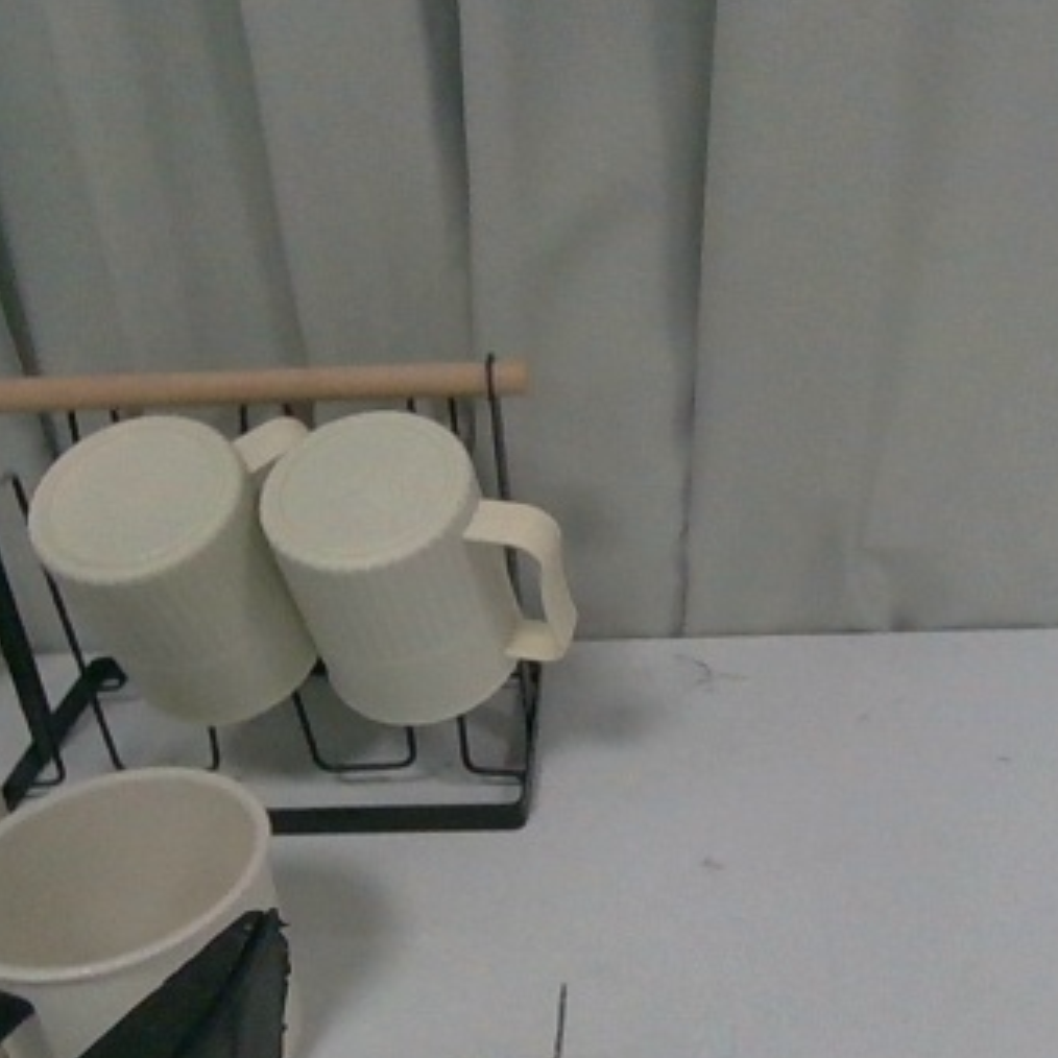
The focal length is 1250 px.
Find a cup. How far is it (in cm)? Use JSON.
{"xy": [386, 536], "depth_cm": 42.1}
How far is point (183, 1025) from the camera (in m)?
0.084
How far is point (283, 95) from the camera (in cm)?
47.0
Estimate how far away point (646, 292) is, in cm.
52.5
